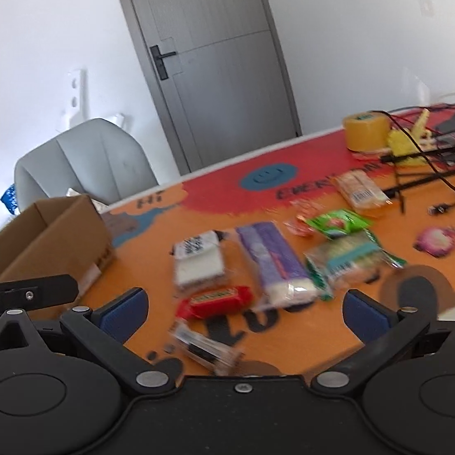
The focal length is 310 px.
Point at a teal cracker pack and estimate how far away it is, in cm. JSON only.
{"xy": [349, 260], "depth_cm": 25.6}
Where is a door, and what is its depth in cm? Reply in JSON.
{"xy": [214, 52], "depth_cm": 173.0}
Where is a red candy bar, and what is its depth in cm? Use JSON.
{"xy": [219, 299], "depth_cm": 26.1}
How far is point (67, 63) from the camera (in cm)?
153.9
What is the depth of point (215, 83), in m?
1.824
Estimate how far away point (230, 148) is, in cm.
205.1
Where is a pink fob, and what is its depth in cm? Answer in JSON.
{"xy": [436, 242], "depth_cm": 26.2}
